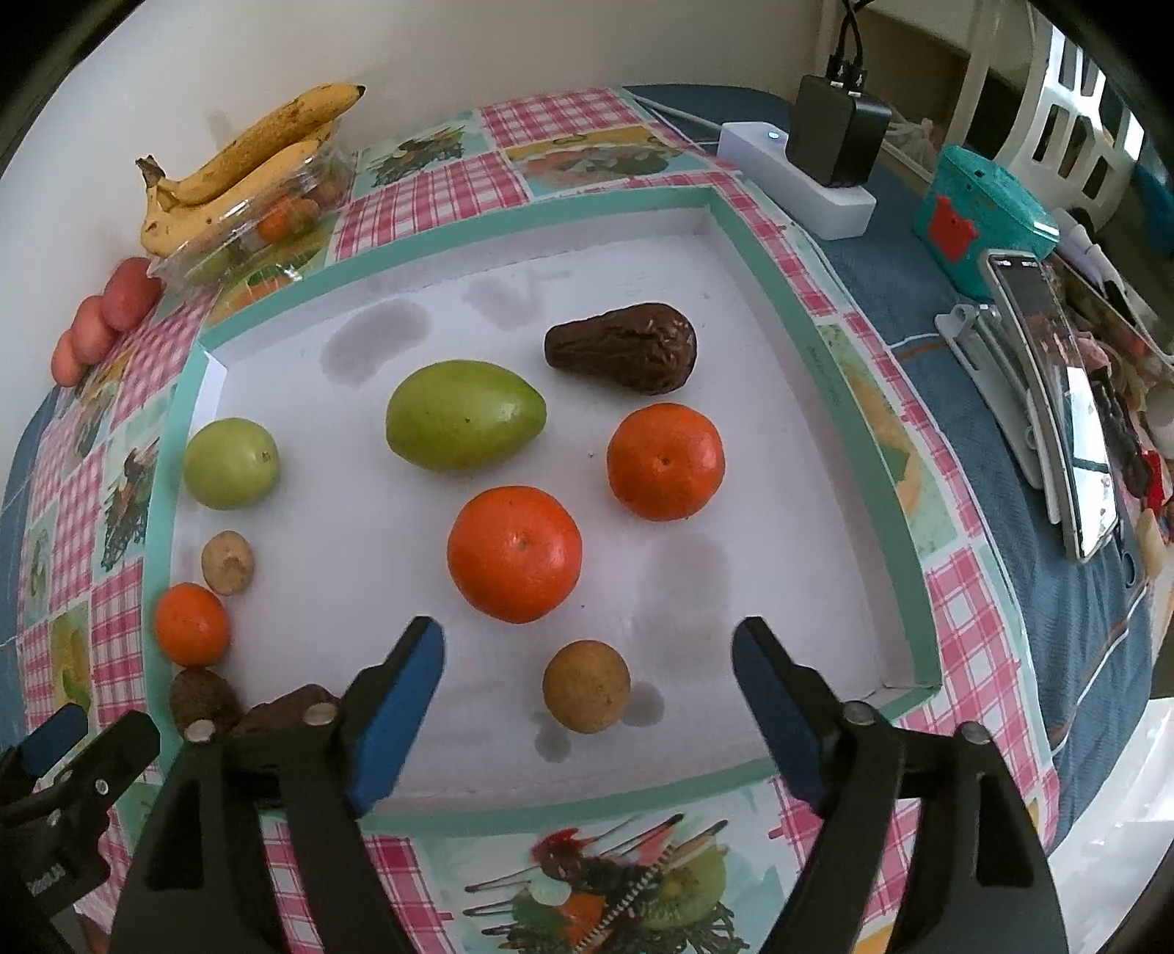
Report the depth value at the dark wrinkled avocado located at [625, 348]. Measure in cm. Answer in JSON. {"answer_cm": 14.4}
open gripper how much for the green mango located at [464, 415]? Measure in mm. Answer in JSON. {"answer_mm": 36}
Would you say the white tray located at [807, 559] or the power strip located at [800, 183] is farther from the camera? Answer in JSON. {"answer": "power strip"}
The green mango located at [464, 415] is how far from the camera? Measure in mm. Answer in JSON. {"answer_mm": 132}
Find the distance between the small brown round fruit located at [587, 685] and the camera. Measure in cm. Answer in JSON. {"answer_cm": 11.5}
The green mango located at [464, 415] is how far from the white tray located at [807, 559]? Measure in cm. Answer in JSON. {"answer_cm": 12.3}
